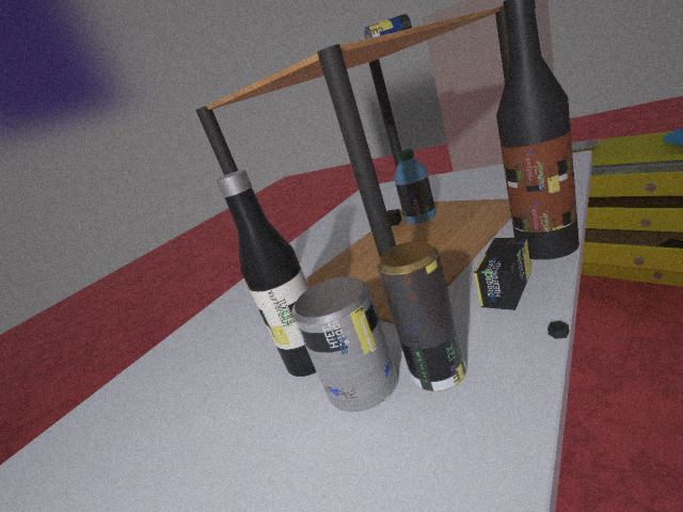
How far back from the lens is the can seen at (x=346, y=342)?
(a) 25 inches (b) 13 inches
(b)
In terms of distance from the camera, by what margin does point (x=270, y=345) exceed point (x=399, y=377)?
(a) 3 inches (b) 1 inch (c) 2 inches (d) 5 inches
(d)
Distance from camera: which is greater, point (x=671, y=222) or the bottle seen at (x=536, y=143)?
(a) the bottle seen at (x=536, y=143) (b) point (x=671, y=222)
(b)
Which has the lower depth value, point (x=223, y=158) or point (x=429, y=197)?
(a) point (x=223, y=158) (b) point (x=429, y=197)
(a)
Point (x=537, y=196) or point (x=492, y=462), which one's closer?
(a) point (x=492, y=462) (b) point (x=537, y=196)
(a)
Measure the can seen at (x=346, y=342) to the bottle seen at (x=536, y=143), straight line.
(a) 12 inches (b) 6 inches
(a)
